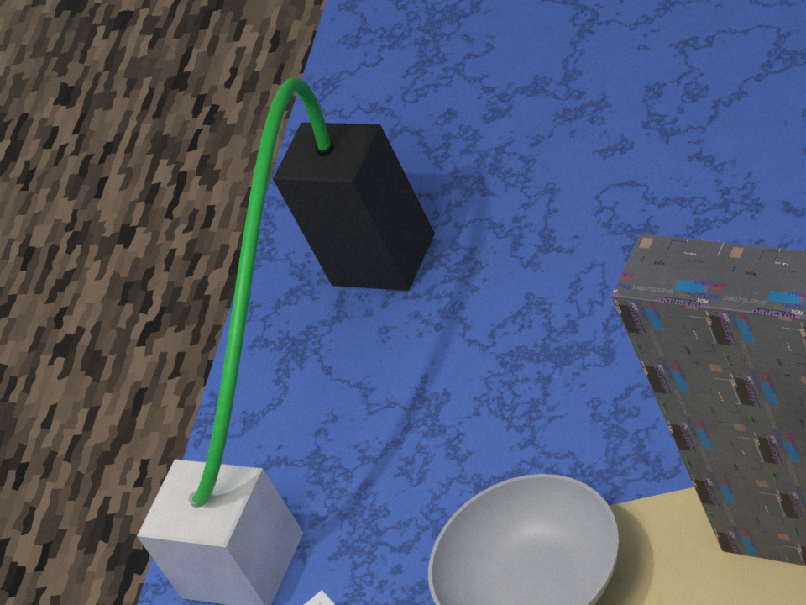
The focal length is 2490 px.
Q: Estimate how far from the lens the surface at (523, 553) is.
A: 6 ft
Q: depth from camera for the surface at (574, 495)
A: 6 ft
Q: Could you figure out which of the surface at (734, 587) and the surface at (226, 260) is farther away?
A: The surface at (226, 260)
Q: Estimate how far the surface at (703, 235) lies from the surface at (734, 587) in the physical scene.
A: 1 ft
Q: depth from camera for the surface at (698, 348)
A: 5 ft
Q: Could you tell me how far apart the surface at (226, 260) and the surface at (698, 348) really are?
A: 6 ft
